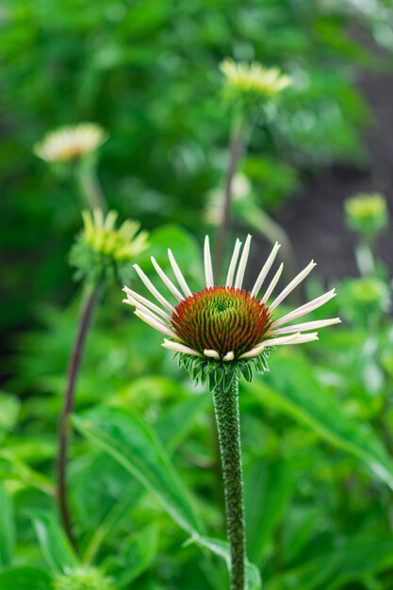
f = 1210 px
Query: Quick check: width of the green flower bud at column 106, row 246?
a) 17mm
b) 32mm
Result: b
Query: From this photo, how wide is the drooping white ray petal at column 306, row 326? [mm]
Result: 3mm.
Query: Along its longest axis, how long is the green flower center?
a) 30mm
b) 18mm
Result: a
